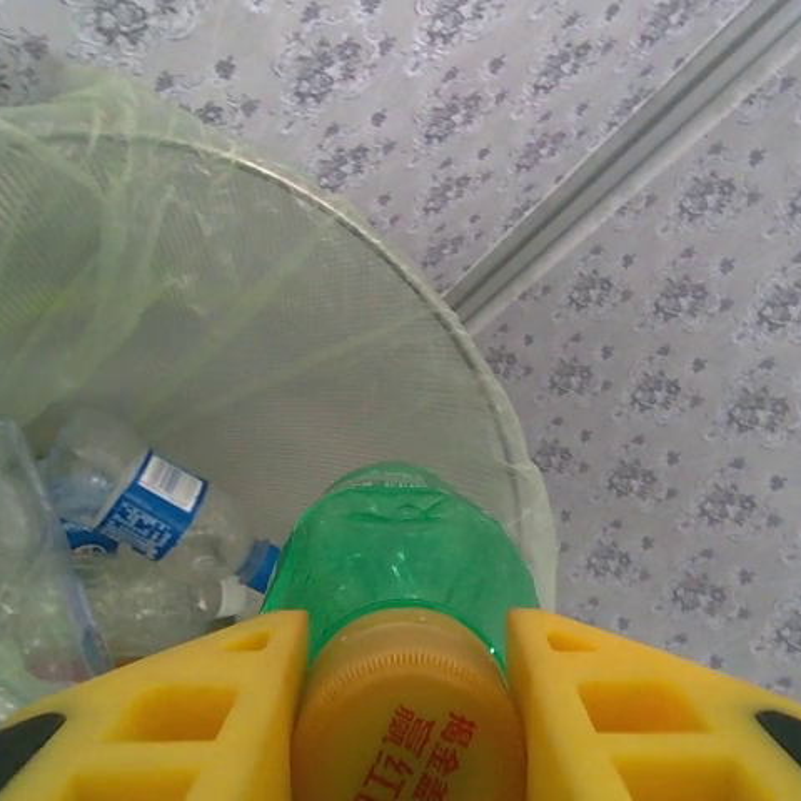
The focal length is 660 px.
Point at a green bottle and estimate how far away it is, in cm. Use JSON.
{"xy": [392, 541], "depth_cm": 11.9}
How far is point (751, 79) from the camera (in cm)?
51.5
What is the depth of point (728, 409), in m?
0.55
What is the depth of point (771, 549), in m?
0.53
